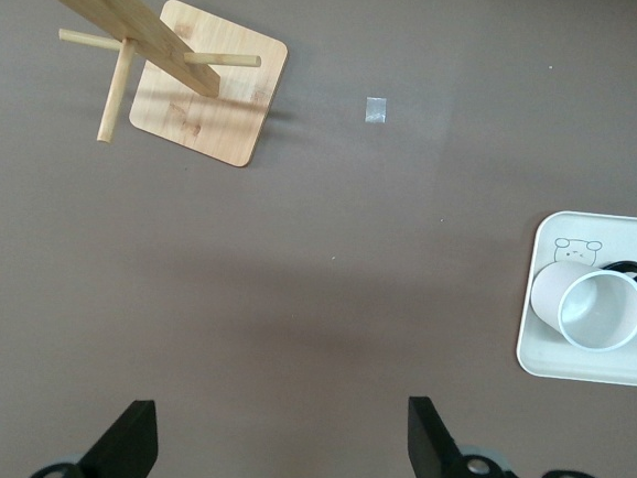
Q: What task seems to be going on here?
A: It looks like a robot is about to pick up the cup, perhaps to hang it on the wooden stand.
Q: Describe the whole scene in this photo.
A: A plain brownish-grey surface is seen from above, with a wooden stand with pegs at the upper left and a white tray holding a white cup on its side at the right. A small shiny square piece lies on the surface near the top. Two black gripper fingers show at the bottom edge.
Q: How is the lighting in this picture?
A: Soft and fairly dim, with faint shadows
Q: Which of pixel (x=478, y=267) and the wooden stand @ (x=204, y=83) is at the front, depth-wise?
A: wooden stand @ (x=204, y=83)
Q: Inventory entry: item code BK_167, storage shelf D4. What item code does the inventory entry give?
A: BK_167
